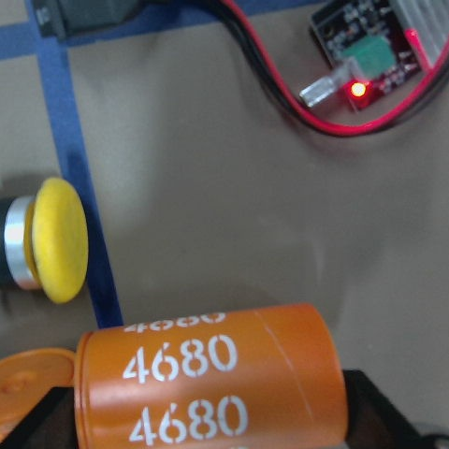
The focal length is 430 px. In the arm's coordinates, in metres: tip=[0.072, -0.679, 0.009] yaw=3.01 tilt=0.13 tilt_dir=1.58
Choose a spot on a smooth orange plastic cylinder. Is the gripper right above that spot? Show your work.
Smooth orange plastic cylinder: at (250, 379)
Where the gripper would land: (196, 360)
Offset right in the picture: about 0.011 m
Offset up in the picture: about 0.027 m (measured parallel to the ground, though from here the point appears below the landing spot)
Picture right, in the arm's axes = (cos(yaw), sin(yaw)) = (cos(3.01), sin(3.01)) = (-0.991, 0.131)
Picture up, in the arm's axes = (-sin(yaw), cos(yaw)) = (-0.131, -0.991)
Move = offset right * picture right + offset up * picture up = 0.011 * (-0.991, 0.131) + 0.027 * (-0.131, -0.991) = (-0.014, -0.025) m
Target = tip + move = (0.072, -0.679) + (-0.014, -0.025) = (0.058, -0.704) m
Length of the move = sqrt((-0.014)^2 + (-0.025)^2) = 0.029 m
Lined up (within 0.02 m)? 0.029 >= 0.02, so no
